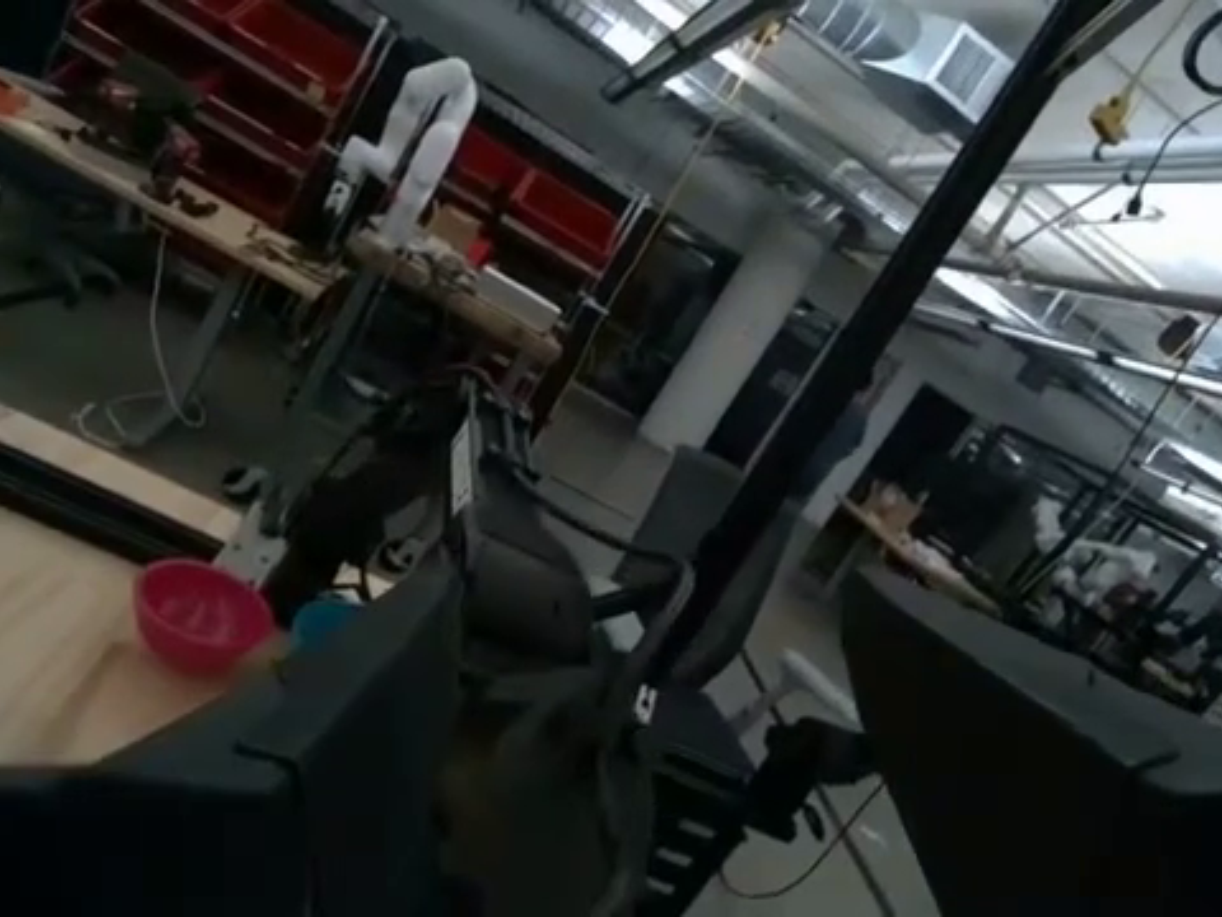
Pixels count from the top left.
**Find the pink bowl and give the pixel.**
(202, 615)

